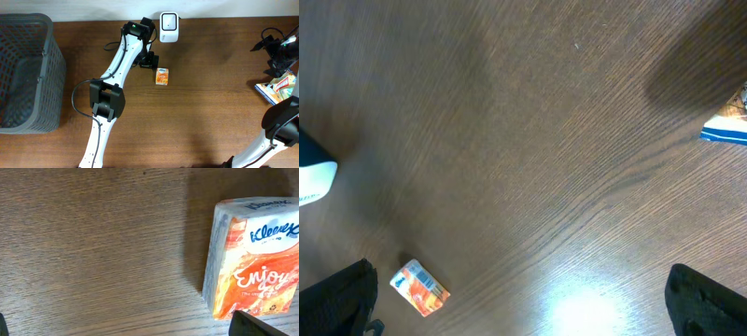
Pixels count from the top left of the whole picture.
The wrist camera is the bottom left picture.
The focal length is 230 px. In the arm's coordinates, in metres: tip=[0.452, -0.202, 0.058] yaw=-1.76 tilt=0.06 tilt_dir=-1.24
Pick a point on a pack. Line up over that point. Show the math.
Pack: pixel (260, 258)
Where the gripper would land: (113, 254)
Offset right in the picture ≈ 0.081 m
Offset up in the picture ≈ 0.011 m
Picture right, in the arm's axes = (cos(yaw), sin(yaw)) = (cos(-1.76), sin(-1.76)) = (-0.188, -0.982)
Picture up, in the arm's axes = (-sin(yaw), cos(yaw)) = (0.982, -0.188)
Move = offset right × picture right + offset up × picture up = 0.081 × (-0.188, -0.982) + 0.011 × (0.982, -0.188) = (-0.004, -0.082) m
Goal = tip + move = (0.452, -0.202) + (-0.004, -0.082) = (0.448, -0.284) m
Length of the move = √((-0.004)² + (-0.082)²) = 0.082 m
Lined up before moving (within 0.02 m)? 0.082 ≥ 0.02, so no
